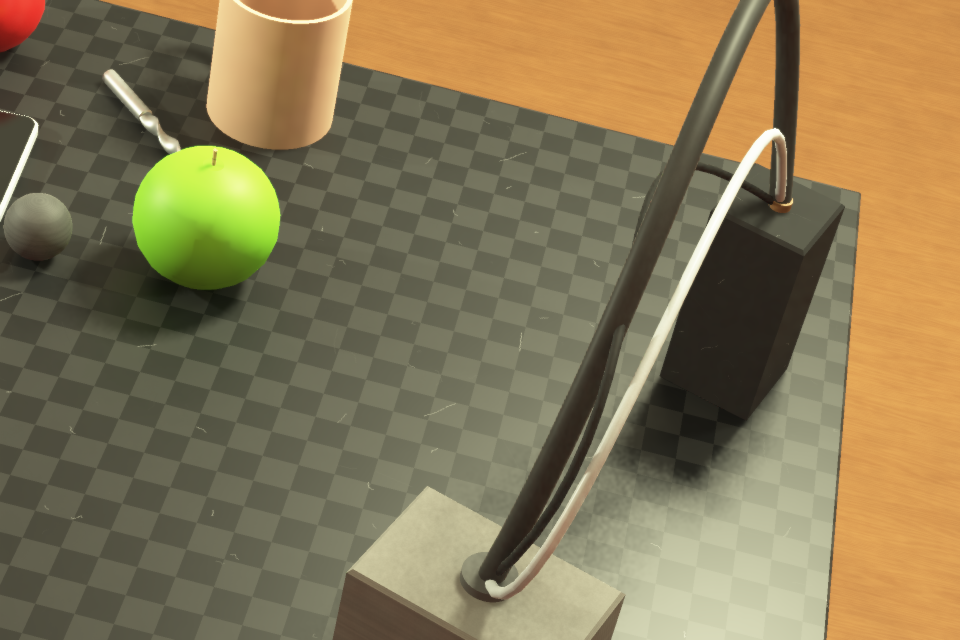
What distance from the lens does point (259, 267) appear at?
4.254 feet

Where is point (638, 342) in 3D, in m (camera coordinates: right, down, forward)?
(0.093, 0.013, 1.344)

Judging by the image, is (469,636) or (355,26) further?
(355,26)

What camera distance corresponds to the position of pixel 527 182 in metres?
1.44

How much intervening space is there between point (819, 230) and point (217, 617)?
387 millimetres

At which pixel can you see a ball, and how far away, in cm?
(38, 226), 127.7 cm

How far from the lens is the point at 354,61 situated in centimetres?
266.0

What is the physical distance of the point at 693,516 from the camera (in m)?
1.24

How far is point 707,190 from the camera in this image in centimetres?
147.2

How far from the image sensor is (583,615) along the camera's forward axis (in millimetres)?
1052

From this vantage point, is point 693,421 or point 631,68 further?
point 631,68

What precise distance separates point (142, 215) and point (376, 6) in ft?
4.98

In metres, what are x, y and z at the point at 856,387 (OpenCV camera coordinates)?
(0.390, 0.070, 2.376)

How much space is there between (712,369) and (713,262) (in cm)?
7.1

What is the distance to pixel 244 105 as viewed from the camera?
140.4 centimetres

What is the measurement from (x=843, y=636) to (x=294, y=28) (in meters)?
0.98

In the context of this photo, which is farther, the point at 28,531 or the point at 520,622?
the point at 28,531

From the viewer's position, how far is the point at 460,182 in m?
1.43
